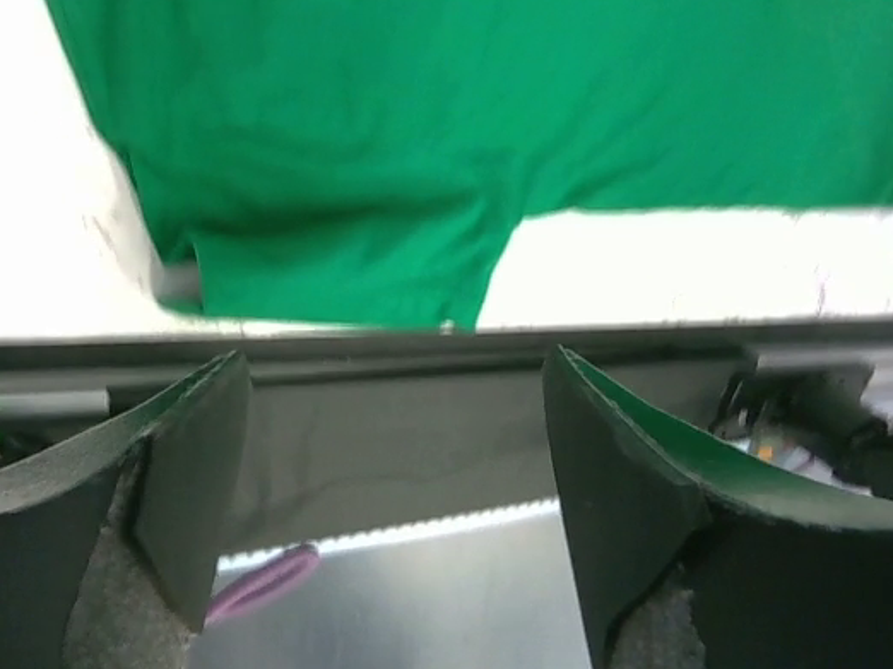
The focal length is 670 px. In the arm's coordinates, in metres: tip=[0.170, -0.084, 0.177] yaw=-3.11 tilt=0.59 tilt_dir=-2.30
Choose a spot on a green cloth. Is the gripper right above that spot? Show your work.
Green cloth: at (346, 69)
Where the gripper would land: (232, 161)
Error right in the image ≈ 0.053 m
Error up in the image ≈ 0.034 m
Image right, in the arm's axes = (cos(yaw), sin(yaw)) = (cos(-3.11), sin(-3.11)) = (-1.000, -0.032)
Image up, in the arm's axes = (-sin(yaw), cos(yaw)) = (0.032, -1.000)
Move = error right · image right + error up · image up = 0.053 · (-1.000, -0.032) + 0.034 · (0.032, -1.000) = (-0.052, -0.036) m
Target = tip + move = (0.170, -0.084) + (-0.052, -0.036) = (0.118, -0.120) m
Length of the move = √((-0.052)² + (-0.036)²) = 0.063 m
Lined up (within 0.02 m)? 0.063 ≥ 0.02, so no
